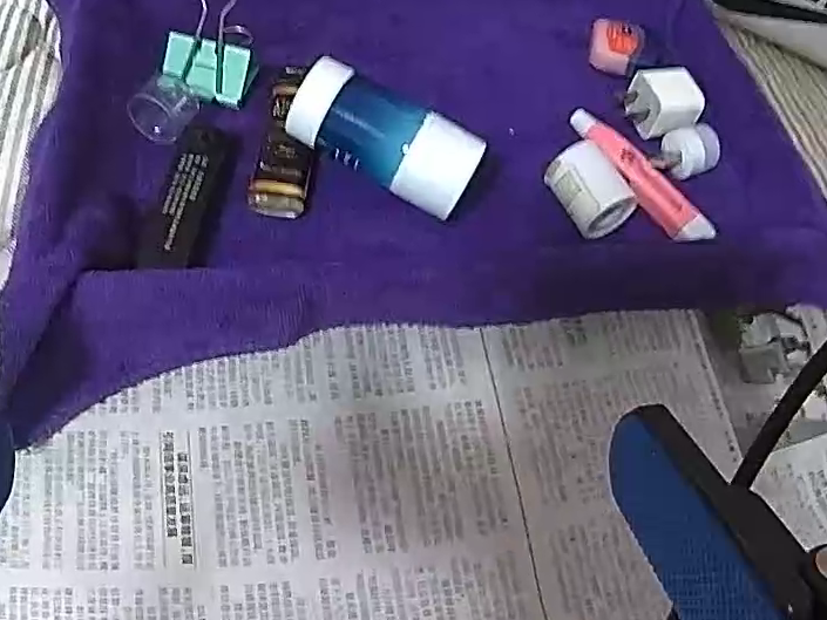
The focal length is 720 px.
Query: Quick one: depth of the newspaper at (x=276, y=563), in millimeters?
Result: approx. 215 mm
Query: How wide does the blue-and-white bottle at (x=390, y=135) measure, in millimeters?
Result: approx. 33 mm
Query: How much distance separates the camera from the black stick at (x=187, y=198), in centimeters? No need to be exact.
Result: approx. 28 cm
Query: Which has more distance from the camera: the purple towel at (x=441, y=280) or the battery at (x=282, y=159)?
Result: the battery
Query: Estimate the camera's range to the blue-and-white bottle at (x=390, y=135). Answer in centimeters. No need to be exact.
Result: approx. 27 cm
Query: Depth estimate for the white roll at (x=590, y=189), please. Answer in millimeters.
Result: approx. 276 mm
